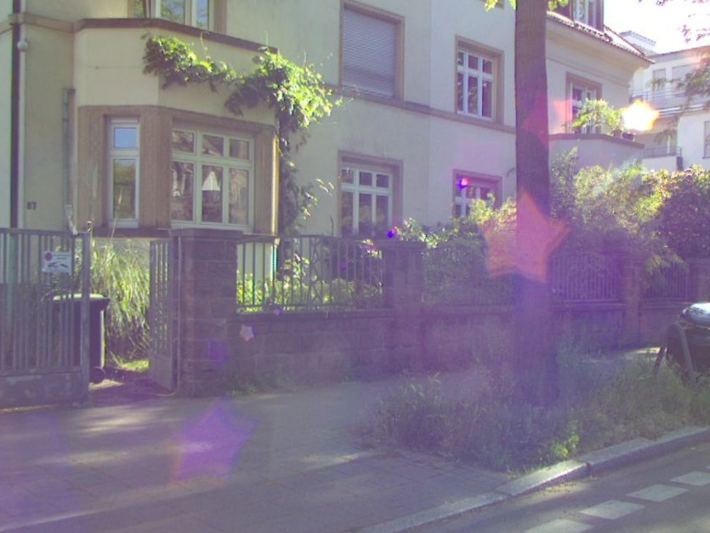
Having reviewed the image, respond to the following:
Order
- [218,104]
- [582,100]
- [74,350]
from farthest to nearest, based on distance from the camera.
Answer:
[582,100] → [218,104] → [74,350]

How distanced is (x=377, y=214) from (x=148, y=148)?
7342 mm

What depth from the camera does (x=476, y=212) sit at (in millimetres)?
19005

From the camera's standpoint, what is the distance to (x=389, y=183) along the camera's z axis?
63.9 ft

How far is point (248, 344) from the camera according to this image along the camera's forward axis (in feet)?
31.6

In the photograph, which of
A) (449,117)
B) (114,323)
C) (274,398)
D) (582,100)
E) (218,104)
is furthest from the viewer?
(582,100)

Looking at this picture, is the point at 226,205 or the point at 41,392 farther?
the point at 226,205

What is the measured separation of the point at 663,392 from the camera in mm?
9750

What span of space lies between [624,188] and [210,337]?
1564cm

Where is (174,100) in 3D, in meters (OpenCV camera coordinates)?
(-2.90, -2.56, 13.37)

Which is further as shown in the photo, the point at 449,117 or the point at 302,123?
the point at 449,117

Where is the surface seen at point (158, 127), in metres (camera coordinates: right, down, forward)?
(-3.11, -2.11, 13.19)

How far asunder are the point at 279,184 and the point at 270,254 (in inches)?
63.8

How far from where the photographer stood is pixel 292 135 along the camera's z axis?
16.9 m

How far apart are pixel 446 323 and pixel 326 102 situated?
6751 millimetres

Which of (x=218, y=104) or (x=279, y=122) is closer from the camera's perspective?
(x=218, y=104)

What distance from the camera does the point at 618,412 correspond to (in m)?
8.32

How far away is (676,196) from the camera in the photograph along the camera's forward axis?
24.8m

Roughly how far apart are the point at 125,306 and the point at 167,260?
8.23 feet

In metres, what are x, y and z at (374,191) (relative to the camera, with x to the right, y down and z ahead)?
(0.40, -1.62, 18.94)

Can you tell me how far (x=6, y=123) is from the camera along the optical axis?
13.3m

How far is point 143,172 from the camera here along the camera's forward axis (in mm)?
13146

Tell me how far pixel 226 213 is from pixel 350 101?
501 centimetres
